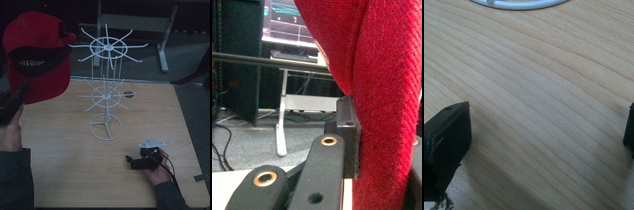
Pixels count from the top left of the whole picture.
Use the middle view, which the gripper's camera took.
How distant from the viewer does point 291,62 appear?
1097mm

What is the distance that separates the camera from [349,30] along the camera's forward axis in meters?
0.083

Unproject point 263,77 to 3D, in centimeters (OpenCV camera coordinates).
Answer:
(-54.1, -28.2, 202.5)

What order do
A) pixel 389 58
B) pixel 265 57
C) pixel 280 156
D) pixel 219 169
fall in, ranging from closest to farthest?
1. pixel 389 58
2. pixel 219 169
3. pixel 280 156
4. pixel 265 57

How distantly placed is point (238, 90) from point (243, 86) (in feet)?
0.352

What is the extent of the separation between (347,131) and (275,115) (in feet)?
6.937

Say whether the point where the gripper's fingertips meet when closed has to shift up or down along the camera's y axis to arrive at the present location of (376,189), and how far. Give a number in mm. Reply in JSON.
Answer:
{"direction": "down", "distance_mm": 25}

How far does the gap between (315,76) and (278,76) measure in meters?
0.421

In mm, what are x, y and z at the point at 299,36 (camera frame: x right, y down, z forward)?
(-144, -573, 1612)

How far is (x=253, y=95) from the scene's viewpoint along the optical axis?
1.584m

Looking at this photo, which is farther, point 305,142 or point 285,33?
point 305,142

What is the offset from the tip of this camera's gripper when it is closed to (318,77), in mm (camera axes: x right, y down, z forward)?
(-5, -280, 1785)

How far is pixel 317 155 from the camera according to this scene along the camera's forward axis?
6.7 centimetres

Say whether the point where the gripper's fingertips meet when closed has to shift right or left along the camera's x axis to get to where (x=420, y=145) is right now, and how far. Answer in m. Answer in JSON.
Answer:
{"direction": "right", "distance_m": 0.018}

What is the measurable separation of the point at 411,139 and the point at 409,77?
2.1cm

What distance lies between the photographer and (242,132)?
175.7cm

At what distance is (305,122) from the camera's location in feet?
6.859

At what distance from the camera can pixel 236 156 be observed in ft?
4.805

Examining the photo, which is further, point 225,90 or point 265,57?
point 225,90

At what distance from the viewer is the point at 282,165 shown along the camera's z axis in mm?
1416

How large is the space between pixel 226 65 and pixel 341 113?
1.916 m

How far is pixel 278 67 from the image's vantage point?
42.25 inches

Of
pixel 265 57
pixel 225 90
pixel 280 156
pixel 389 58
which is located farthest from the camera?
pixel 225 90

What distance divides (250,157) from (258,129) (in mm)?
422

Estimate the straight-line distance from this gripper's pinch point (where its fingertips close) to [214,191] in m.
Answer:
0.474

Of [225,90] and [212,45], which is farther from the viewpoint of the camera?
[225,90]

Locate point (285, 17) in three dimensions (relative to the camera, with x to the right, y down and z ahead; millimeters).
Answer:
(-240, -695, 1538)
